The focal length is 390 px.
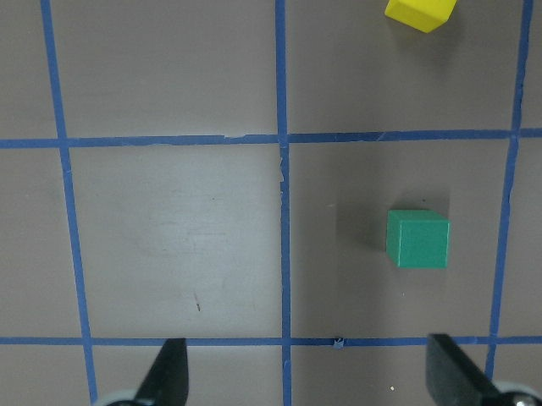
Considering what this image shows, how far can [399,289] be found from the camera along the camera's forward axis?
44.9 cm

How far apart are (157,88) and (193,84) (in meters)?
0.04

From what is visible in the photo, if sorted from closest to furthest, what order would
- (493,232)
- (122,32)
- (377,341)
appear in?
(122,32)
(493,232)
(377,341)

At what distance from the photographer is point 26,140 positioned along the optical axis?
427 millimetres

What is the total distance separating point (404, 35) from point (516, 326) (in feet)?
1.15

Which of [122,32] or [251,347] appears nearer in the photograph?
[122,32]

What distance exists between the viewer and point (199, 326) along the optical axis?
46.7 centimetres

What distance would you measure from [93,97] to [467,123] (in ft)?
1.29

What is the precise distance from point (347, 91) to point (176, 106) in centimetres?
18.0

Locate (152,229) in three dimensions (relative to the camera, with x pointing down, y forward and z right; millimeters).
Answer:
(28, 444, -136)

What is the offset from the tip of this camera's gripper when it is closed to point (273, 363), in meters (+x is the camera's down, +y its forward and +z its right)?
(0.134, 0.313, -0.012)

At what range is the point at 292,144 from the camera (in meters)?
0.42

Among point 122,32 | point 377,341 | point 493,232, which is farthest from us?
point 377,341

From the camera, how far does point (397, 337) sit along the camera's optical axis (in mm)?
462

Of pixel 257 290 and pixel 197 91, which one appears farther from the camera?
pixel 257 290

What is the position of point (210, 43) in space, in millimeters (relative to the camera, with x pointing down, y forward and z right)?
(-165, 401, -64)

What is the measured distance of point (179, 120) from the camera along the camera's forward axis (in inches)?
16.45

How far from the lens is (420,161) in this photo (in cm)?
41.9

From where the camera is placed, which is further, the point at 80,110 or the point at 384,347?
the point at 384,347

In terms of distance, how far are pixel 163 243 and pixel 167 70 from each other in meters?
0.19

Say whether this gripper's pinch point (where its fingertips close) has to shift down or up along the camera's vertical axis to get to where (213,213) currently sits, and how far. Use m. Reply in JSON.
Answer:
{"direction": "up", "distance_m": 0.047}

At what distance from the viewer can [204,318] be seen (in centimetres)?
46.5

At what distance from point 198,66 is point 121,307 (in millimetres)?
290

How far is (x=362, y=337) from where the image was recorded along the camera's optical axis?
463mm

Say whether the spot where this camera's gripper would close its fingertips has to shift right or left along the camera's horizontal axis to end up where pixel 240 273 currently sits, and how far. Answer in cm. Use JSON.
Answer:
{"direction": "left", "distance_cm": 5.0}

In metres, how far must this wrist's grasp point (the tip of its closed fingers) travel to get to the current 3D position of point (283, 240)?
0.28

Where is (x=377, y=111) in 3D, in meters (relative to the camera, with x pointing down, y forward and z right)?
(-0.097, 0.410, 0.108)
